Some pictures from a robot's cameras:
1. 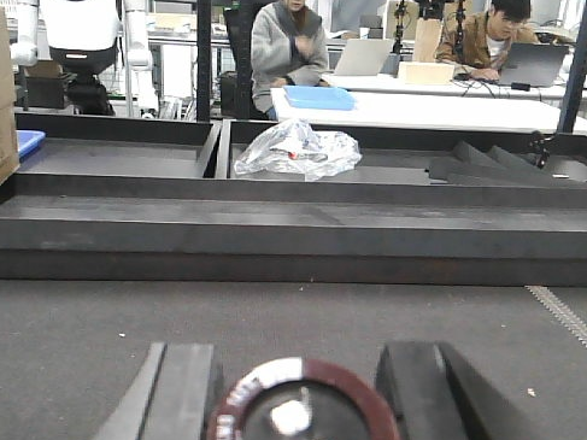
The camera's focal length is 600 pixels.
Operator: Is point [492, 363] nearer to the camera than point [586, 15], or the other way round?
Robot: point [492, 363]
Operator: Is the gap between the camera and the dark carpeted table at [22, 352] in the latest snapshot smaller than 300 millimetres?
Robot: nope
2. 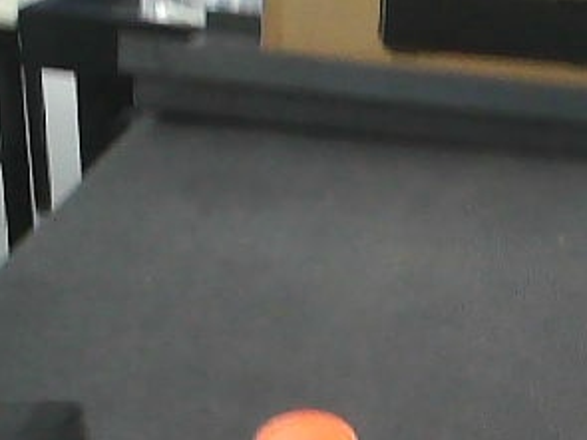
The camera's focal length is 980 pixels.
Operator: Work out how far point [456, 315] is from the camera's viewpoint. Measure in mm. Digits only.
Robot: 662
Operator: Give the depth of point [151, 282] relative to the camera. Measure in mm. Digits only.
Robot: 698
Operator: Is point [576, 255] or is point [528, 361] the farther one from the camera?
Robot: point [576, 255]
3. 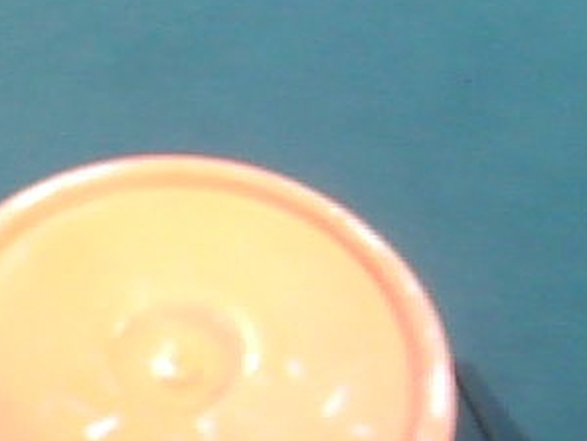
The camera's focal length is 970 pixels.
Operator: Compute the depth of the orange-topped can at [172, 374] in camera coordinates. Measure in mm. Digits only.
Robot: 87
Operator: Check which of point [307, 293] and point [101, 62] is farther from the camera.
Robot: point [101, 62]
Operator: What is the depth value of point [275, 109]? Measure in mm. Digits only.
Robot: 601
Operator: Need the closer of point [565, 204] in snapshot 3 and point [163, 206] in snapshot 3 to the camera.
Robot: point [163, 206] in snapshot 3
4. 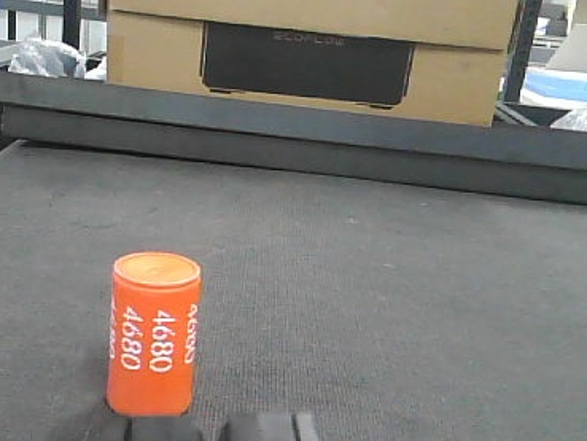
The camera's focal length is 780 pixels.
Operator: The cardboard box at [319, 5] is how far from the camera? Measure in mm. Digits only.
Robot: 884
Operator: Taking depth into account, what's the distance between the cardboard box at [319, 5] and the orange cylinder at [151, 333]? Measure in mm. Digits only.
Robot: 592
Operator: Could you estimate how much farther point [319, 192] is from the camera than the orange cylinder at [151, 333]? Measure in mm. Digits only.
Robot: 469
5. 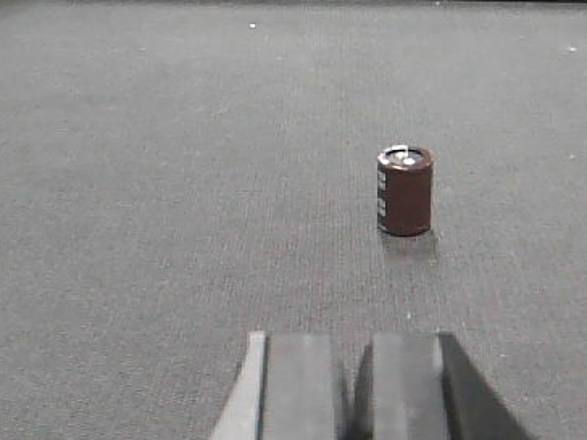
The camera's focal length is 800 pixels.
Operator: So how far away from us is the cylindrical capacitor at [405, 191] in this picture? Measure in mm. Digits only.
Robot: 420
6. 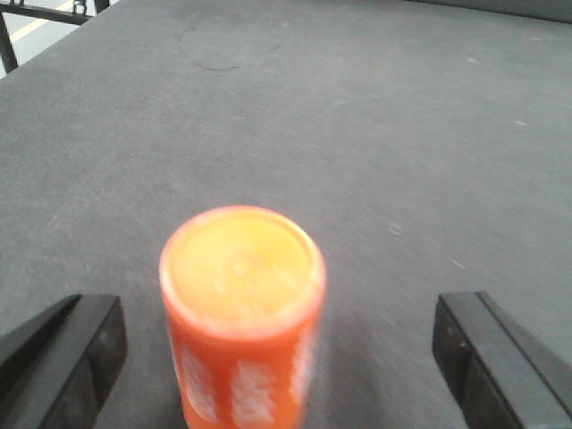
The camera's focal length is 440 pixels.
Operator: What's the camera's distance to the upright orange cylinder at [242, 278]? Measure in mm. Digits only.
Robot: 132
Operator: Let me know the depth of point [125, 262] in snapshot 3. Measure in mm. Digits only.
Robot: 94
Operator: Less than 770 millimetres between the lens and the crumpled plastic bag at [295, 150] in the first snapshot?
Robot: nope
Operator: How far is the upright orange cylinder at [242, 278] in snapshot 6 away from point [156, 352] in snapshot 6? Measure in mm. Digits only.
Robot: 58
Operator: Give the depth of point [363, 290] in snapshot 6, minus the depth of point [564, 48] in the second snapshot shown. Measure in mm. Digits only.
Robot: -672
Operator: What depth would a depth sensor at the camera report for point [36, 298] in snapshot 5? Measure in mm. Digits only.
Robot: 390
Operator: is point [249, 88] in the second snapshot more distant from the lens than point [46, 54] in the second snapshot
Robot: nope
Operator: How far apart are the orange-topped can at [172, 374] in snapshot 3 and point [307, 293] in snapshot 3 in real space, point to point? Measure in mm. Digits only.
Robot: 15
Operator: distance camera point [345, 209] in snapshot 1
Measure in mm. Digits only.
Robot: 957
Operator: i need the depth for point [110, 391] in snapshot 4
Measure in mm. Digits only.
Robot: 397
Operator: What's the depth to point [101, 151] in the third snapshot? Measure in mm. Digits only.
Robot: 549
